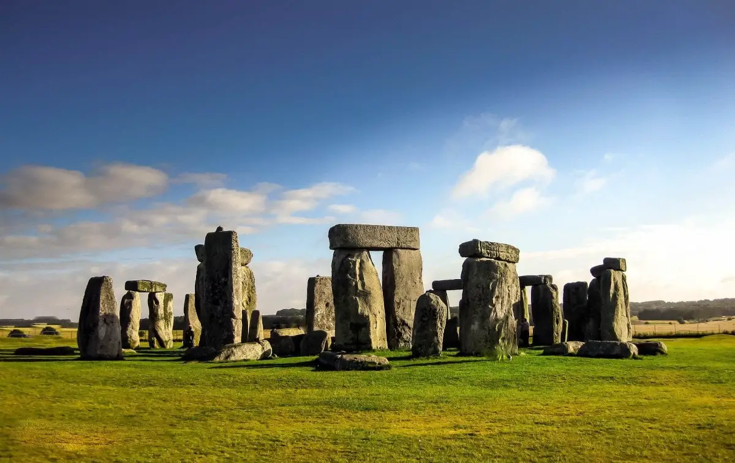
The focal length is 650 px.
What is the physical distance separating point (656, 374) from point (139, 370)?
29.3ft

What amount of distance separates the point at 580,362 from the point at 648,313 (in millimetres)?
55588

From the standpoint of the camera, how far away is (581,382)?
383 inches

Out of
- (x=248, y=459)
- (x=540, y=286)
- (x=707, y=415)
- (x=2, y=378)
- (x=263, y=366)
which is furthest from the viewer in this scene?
(x=540, y=286)

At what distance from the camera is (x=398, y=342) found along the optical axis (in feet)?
54.5

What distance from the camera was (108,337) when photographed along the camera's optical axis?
13.9 m

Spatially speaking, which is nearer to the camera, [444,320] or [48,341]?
[444,320]

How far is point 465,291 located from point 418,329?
1.37 m

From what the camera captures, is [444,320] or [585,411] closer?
[585,411]

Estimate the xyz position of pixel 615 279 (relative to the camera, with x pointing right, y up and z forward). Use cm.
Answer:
(679, -131, 1772)

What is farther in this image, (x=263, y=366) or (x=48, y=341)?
(x=48, y=341)

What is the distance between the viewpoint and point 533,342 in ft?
66.7

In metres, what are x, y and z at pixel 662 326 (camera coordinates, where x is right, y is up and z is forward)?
(17.04, -5.49, 37.44)

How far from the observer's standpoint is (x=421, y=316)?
13.2m

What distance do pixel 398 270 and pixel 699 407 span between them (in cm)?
983

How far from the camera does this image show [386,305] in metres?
17.0

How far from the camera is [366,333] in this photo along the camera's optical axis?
15.5m

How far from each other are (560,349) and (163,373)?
8.56 metres

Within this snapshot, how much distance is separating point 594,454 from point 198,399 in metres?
4.87

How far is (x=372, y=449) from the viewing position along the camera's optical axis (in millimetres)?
5785

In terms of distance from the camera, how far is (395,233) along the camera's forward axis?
1708 cm

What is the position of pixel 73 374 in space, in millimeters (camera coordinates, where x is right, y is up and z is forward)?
(-4833, -2344, 10641)

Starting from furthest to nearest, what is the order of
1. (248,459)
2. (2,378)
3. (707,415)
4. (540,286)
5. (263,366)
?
(540,286)
(263,366)
(2,378)
(707,415)
(248,459)
